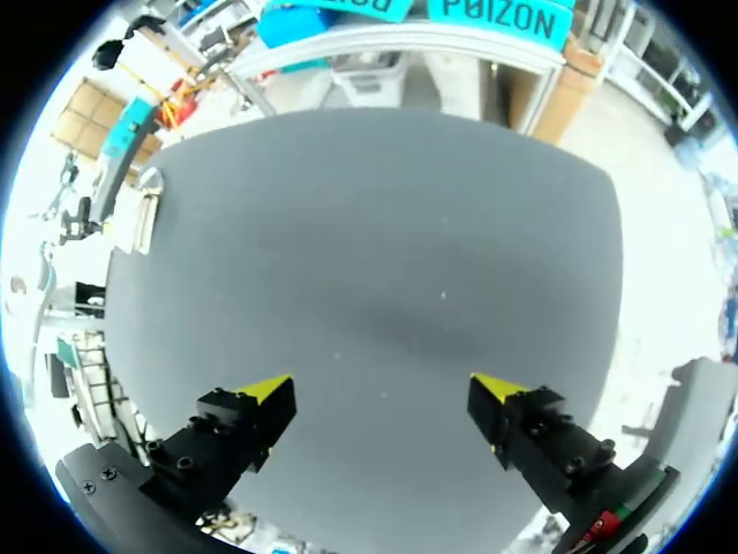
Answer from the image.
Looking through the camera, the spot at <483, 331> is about 9.1 in away.
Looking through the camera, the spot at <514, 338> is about 8.8 in away.
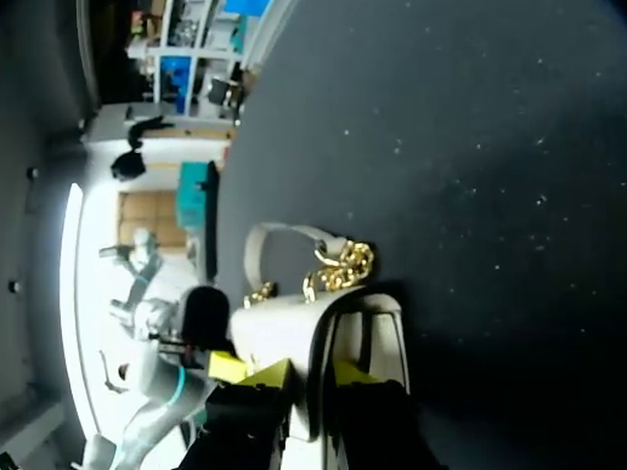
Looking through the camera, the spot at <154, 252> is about 50.3 in away.
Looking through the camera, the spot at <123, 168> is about 90.8 in away.
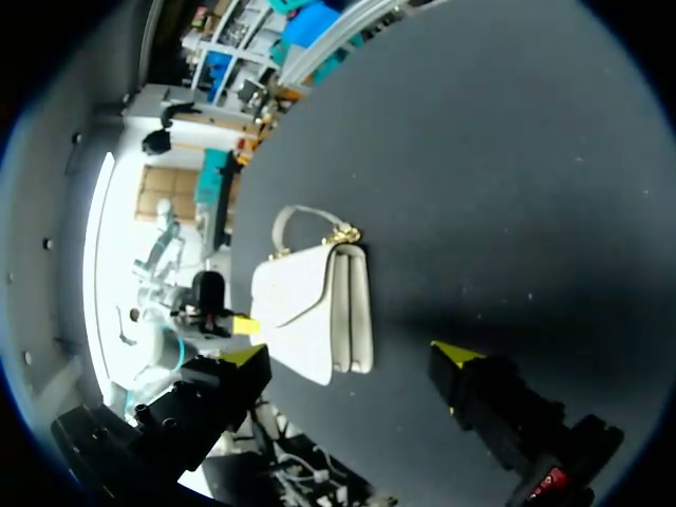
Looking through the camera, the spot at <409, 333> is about 7.3 in away.
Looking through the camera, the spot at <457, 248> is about 6.2 in away.
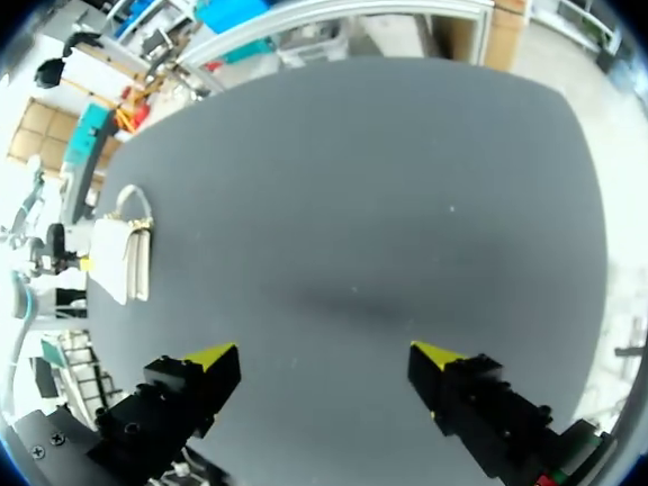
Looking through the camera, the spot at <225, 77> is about 60.7 in away.
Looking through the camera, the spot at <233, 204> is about 11.7 in away.
